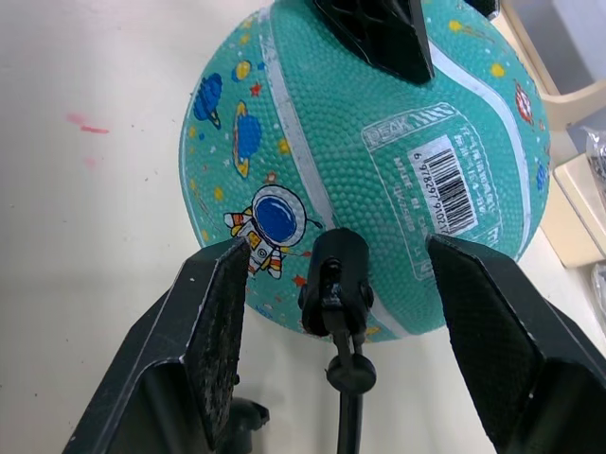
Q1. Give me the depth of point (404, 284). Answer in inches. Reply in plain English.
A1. 4.5 in.

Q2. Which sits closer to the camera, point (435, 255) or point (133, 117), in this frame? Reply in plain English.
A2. Point (435, 255), by the look of it.

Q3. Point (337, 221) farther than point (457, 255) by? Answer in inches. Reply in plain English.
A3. Roughly 1.0 in.

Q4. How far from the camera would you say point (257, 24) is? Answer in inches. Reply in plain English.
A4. 5.0 in or so.

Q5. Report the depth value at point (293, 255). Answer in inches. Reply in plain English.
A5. Around 4.8 in.

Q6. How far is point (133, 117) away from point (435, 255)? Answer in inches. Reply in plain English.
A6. About 8.7 in, straight-line.

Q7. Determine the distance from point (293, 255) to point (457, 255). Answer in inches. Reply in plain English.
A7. Straight line: 2.1 in.

